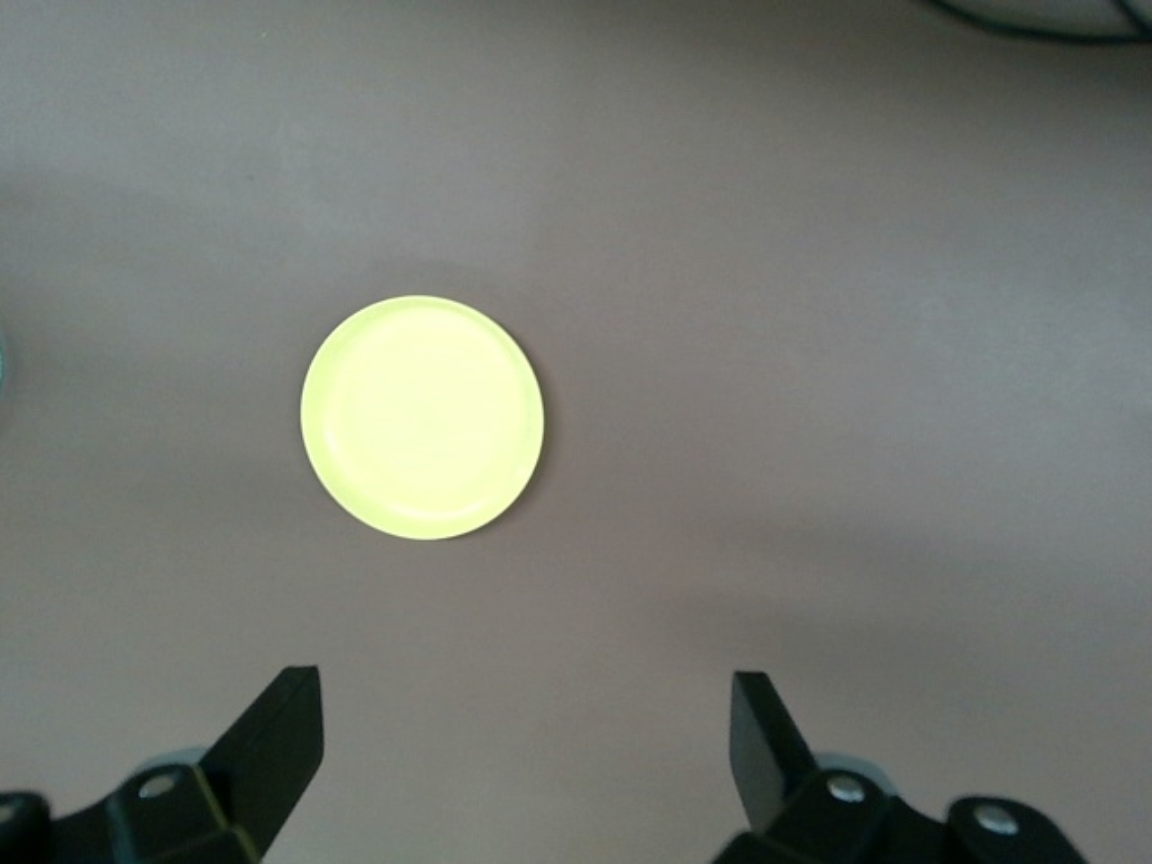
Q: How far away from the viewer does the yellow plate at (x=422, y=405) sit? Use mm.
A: 531 mm
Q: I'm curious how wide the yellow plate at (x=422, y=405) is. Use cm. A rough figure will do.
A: 18 cm
